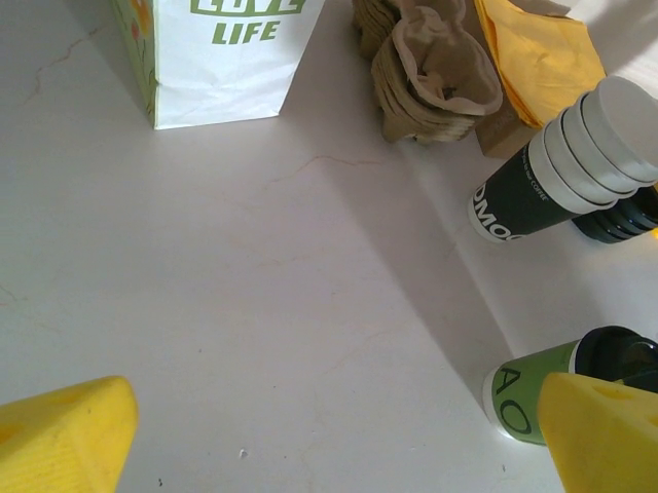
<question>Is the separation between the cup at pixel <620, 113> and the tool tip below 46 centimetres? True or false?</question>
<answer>True</answer>
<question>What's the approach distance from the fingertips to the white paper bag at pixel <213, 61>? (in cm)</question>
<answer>22.9 centimetres</answer>
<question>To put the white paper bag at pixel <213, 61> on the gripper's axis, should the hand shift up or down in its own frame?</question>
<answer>Up</answer>
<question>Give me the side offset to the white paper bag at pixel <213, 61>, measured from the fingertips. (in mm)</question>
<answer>Left by 82 millimetres</answer>
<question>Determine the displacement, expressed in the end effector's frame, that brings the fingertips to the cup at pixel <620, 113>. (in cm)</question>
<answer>Right by 20.6 centimetres, then up by 3.3 centimetres, then forward by 23.3 centimetres</answer>
